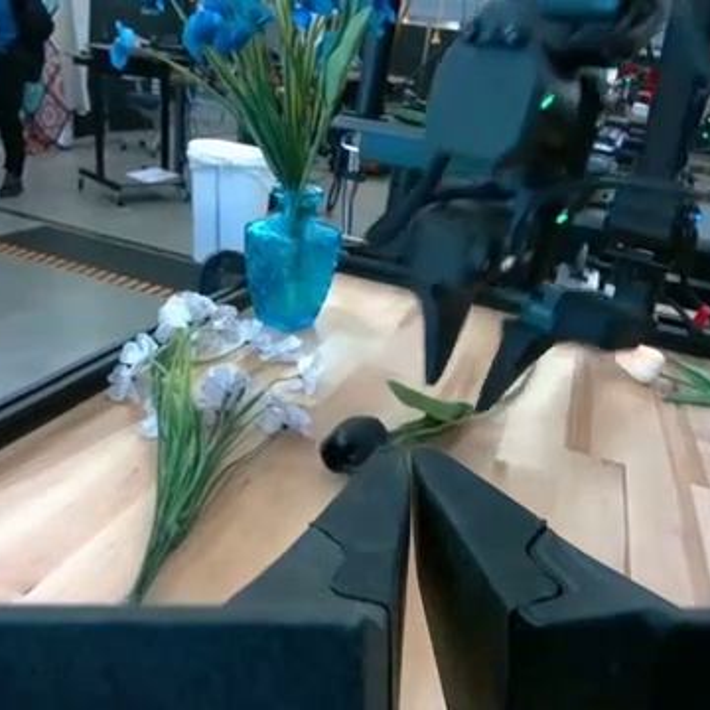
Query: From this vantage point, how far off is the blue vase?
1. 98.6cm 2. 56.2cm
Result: 2
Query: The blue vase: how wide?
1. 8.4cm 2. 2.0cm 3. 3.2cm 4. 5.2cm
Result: 1
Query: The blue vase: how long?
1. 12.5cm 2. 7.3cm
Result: 1
